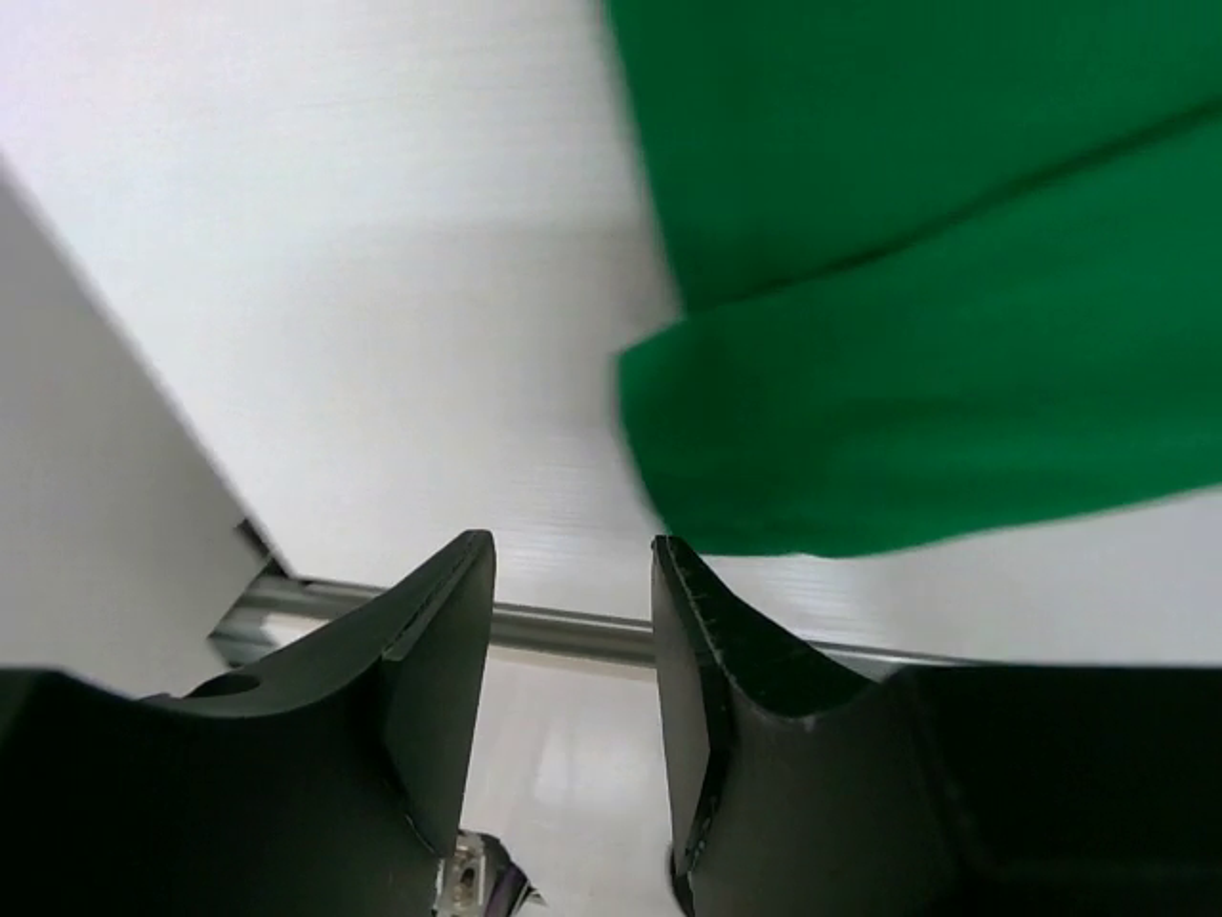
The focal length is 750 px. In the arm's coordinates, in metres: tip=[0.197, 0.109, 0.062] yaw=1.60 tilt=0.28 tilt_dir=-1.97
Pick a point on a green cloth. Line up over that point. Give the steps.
Green cloth: pixel (940, 214)
Where the gripper would land: (632, 385)
Error right in the picture ~ 0.058 m
Error up in the picture ~ 0.053 m
Picture right, in the arm's axes = (cos(yaw), sin(yaw)) = (cos(1.60), sin(1.60)) = (-0.029, 1.000)
Picture up, in the arm's axes = (-sin(yaw), cos(yaw)) = (-1.000, -0.029)
Move = error right * picture right + error up * picture up = 0.058 * (-0.029, 1.000) + 0.053 * (-1.000, -0.029) = (-0.055, 0.056) m
Target = tip + move = (0.197, 0.109) + (-0.055, 0.056) = (0.142, 0.165) m
Length of the move = sqrt((-0.055)**2 + 0.056**2) = 0.078 m
Lined up before the move (within 0.02 m)? 0.078 >= 0.02, so no
